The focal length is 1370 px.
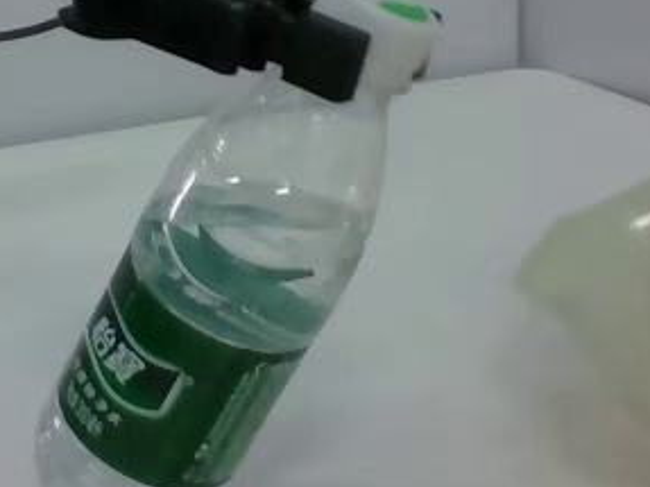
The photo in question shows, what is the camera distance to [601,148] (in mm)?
779

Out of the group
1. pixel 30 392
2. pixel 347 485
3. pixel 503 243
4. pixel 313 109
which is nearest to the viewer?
pixel 313 109

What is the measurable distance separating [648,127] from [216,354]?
505mm

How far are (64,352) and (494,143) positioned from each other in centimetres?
33.5

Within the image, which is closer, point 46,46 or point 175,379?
point 175,379

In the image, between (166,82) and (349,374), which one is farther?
(166,82)

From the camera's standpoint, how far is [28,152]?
32.26 inches

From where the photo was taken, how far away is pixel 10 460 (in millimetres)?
469

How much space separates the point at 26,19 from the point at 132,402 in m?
0.50

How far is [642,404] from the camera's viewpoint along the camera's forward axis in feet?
1.56

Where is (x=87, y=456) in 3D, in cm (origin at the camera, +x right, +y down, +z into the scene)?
(-6.8, 6.1, 39.5)

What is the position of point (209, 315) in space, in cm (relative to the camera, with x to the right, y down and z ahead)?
(-3.1, 1.9, 36.4)

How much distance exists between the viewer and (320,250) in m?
0.37

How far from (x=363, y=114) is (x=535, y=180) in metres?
0.38

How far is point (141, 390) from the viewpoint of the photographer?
0.38 meters

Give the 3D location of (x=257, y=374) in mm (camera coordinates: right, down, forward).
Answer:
(-19, 36, 376)

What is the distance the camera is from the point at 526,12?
96.1cm

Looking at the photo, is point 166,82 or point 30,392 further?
point 166,82

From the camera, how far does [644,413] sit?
47.4cm

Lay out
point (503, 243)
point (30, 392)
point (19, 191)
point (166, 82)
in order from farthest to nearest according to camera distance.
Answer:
point (166, 82) → point (19, 191) → point (503, 243) → point (30, 392)

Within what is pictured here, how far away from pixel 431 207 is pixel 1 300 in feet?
0.74

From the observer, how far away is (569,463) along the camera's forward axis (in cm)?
45.7

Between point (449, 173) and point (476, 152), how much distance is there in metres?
0.04
